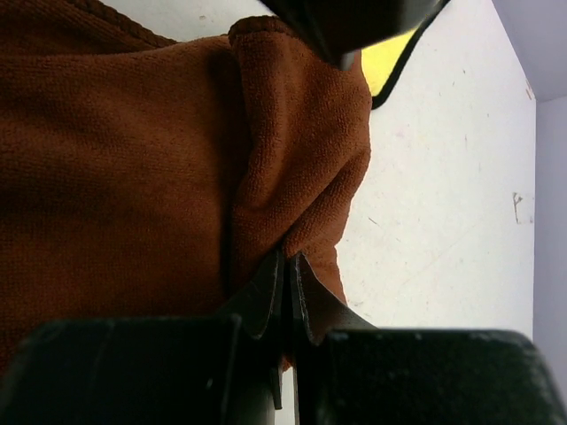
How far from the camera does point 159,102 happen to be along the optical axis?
13.0 cm

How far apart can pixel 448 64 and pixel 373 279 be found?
26.6cm

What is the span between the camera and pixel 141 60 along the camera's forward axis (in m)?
0.126

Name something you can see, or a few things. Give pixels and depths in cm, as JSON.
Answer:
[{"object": "towel", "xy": [134, 177], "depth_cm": 12.3}]

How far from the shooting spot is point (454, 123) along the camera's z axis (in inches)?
14.24

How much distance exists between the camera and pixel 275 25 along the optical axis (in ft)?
0.429

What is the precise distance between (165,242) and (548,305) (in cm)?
59.7

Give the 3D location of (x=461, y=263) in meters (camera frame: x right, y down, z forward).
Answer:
(0.168, 0.045, 0.341)

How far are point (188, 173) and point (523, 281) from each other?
0.504 metres

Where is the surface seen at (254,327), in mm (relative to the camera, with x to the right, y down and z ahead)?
(-7, 23, 72)

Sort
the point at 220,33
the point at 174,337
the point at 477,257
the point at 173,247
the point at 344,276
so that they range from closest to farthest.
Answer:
the point at 174,337 < the point at 173,247 < the point at 220,33 < the point at 344,276 < the point at 477,257

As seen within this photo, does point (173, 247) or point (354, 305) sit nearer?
point (173, 247)

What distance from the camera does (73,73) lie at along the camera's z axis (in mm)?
114

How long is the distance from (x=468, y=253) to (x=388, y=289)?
153 millimetres

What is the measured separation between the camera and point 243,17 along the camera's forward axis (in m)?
0.184

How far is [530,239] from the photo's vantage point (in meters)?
0.517

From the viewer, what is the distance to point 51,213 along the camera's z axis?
0.110 metres
